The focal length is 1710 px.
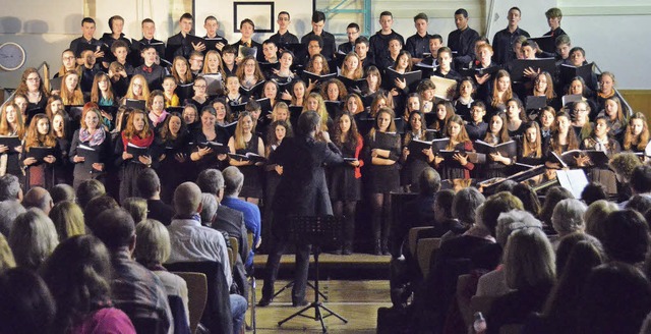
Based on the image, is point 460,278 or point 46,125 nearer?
point 460,278

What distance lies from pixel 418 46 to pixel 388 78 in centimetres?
180

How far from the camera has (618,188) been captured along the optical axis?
49.3 feet

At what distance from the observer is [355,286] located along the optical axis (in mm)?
13576

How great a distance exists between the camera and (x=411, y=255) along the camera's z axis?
9.87m

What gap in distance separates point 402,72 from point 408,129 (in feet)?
3.90

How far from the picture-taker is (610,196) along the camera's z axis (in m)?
12.0

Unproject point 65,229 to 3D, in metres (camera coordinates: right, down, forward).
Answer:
(-1.10, 0.27, 7.24)

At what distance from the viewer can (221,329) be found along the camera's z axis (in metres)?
7.48

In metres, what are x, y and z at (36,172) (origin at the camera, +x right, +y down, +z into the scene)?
(-2.60, 0.05, 15.34)

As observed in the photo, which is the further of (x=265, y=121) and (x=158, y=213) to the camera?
(x=265, y=121)

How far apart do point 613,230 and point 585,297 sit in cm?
70

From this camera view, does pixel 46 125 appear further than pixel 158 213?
Yes

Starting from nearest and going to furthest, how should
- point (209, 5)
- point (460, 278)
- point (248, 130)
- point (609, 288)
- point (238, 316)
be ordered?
point (609, 288), point (460, 278), point (238, 316), point (248, 130), point (209, 5)

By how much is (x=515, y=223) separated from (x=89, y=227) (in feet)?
6.74

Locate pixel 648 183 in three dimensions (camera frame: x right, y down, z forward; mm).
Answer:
(1803, 94, 9538)

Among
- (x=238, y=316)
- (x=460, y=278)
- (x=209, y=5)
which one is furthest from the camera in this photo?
(x=209, y=5)

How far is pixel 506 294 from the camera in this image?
20.1 feet

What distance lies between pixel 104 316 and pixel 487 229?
337 cm

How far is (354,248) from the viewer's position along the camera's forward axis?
15024mm

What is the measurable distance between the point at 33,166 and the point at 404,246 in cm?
575

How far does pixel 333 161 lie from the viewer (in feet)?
41.2

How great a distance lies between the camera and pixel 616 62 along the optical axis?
21260 mm
